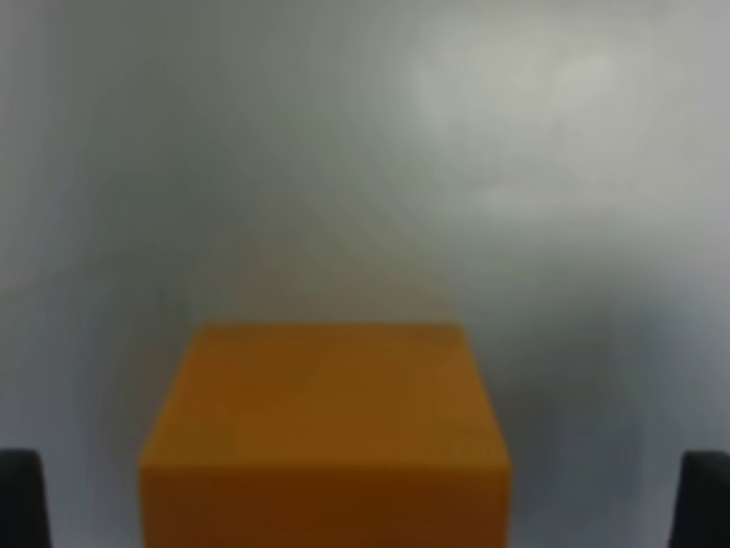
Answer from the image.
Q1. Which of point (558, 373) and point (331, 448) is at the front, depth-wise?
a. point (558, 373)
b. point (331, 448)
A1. b

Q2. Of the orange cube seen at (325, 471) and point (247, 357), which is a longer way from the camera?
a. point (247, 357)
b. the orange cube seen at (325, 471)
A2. a

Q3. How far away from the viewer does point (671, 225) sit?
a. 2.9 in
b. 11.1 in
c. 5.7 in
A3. c

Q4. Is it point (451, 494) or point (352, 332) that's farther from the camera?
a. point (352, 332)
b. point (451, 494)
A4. a

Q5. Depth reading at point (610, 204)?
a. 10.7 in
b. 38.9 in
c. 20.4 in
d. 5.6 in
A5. d

